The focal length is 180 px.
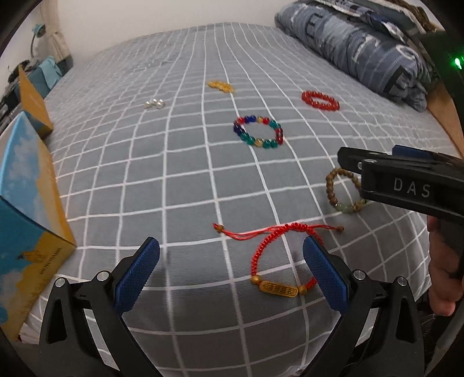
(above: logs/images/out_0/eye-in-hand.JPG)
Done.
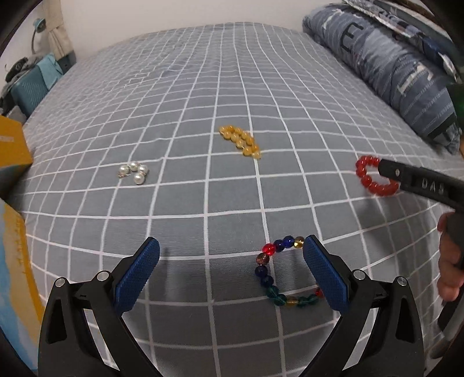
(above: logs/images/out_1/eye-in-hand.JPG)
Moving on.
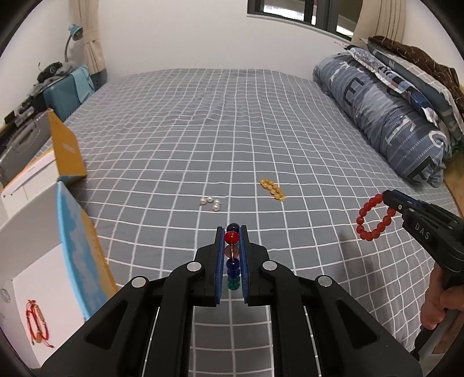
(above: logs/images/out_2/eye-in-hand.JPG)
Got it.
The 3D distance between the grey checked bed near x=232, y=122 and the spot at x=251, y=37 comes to 697 millimetres.
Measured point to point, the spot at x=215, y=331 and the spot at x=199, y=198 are 227 millimetres apart.
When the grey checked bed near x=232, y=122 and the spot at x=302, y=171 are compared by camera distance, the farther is the grey checked bed near x=232, y=122.
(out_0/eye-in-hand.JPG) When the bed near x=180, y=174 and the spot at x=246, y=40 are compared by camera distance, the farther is the spot at x=246, y=40.
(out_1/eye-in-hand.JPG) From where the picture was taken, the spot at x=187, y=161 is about 186 millimetres away.
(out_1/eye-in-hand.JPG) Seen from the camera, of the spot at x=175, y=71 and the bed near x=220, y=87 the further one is the spot at x=175, y=71.
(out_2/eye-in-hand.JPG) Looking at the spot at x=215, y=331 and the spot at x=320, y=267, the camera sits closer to the spot at x=215, y=331.
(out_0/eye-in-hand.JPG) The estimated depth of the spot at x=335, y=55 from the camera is 452 millimetres.
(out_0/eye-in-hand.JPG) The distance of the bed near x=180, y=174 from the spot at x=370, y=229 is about 211 millimetres.
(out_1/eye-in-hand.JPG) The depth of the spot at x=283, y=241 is 135 millimetres.
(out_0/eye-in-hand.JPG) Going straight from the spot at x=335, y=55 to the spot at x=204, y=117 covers 660 millimetres.
